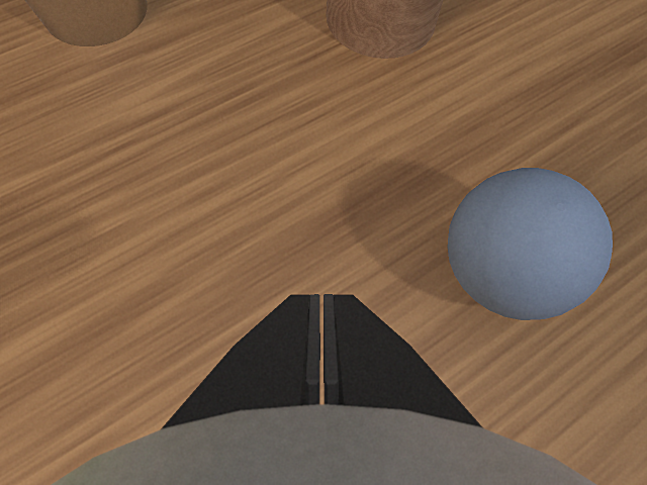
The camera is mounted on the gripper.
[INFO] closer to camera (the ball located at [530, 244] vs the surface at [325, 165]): ball located at [530, 244]
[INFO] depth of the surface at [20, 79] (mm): 247
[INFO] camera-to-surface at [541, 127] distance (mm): 246
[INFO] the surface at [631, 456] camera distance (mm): 183
